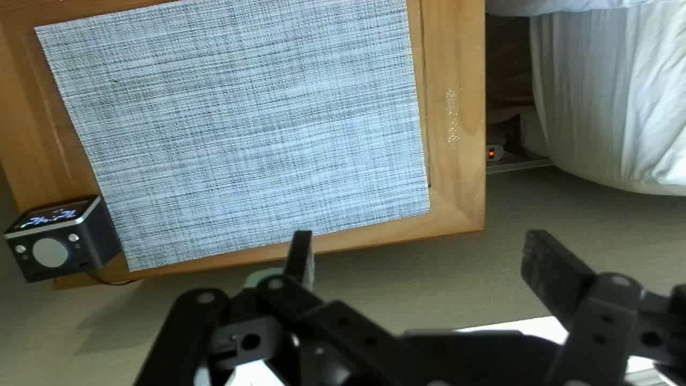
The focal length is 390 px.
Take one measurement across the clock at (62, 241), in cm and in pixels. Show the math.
True span: about 10.0 cm
Edge pixels: (54, 203), (70, 274)
Span in the image = sqrt((70 - 54)^2 + (274 - 203)^2) = 73 px
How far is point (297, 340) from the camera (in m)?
0.099
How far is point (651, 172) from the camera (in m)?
0.616
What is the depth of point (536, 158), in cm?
90.1
